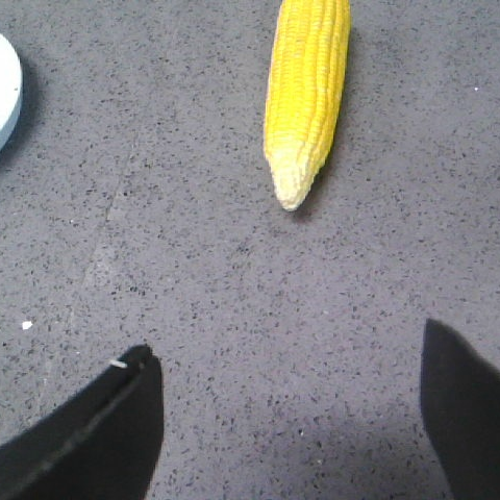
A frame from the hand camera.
(1) From the jaws, how far left or right is the corn?
Solution: Right 0.8 centimeters
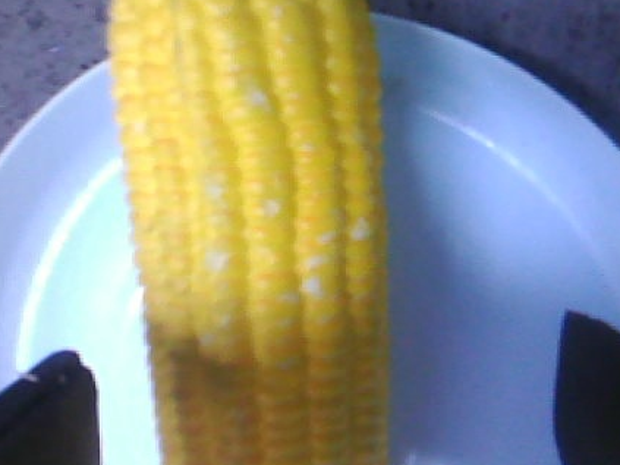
(2) From the jaws, how far left or right is the corn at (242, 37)?
Solution: Left 1.6 centimeters
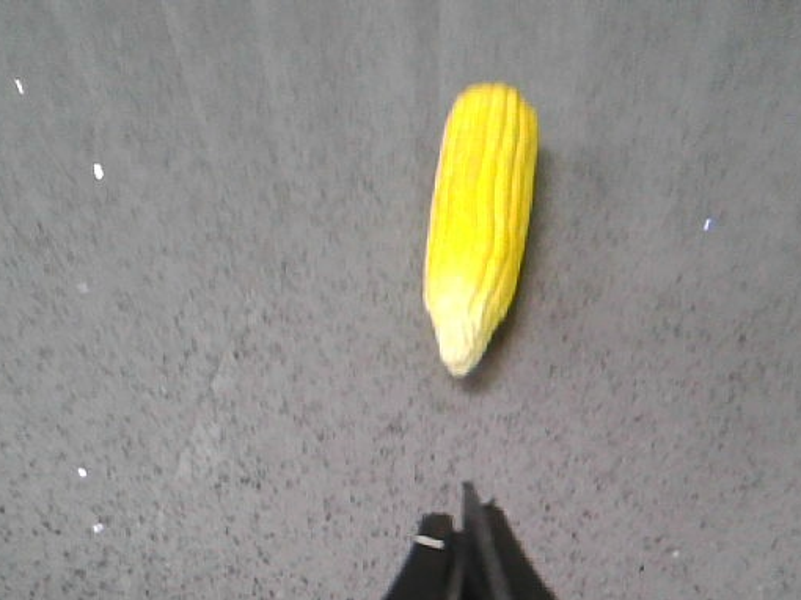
(3) From the jaws, how far left or right is the corn?
Solution: Right 0.9 centimeters
